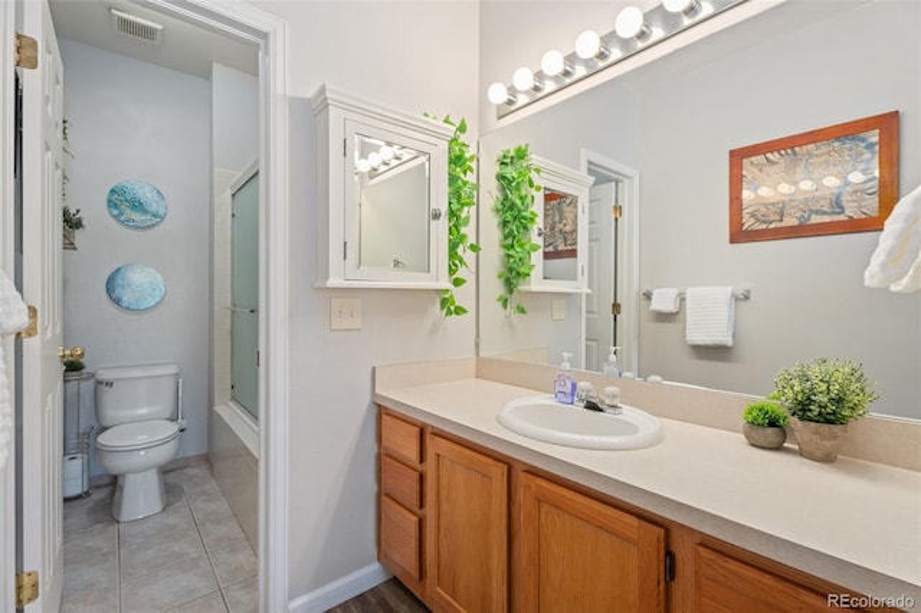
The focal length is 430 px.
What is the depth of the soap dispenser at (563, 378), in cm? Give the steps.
Opposite edges: (564, 352), (564, 404)
Actual span ≈ 17.8 cm
Span in the image = 404 − 352 = 52 px
Depth = focal length × actual span / span in the image = 430 × 17.8 / 52 = 147.2 cm
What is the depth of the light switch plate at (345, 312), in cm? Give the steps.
Opposite edges: (345, 297), (345, 331)
Actual span ≈ 12.7 cm
Span in the image = 331 − 297 = 34 px
Depth = focal length × actual span / span in the image = 430 × 12.7 / 34 = 160.6 cm
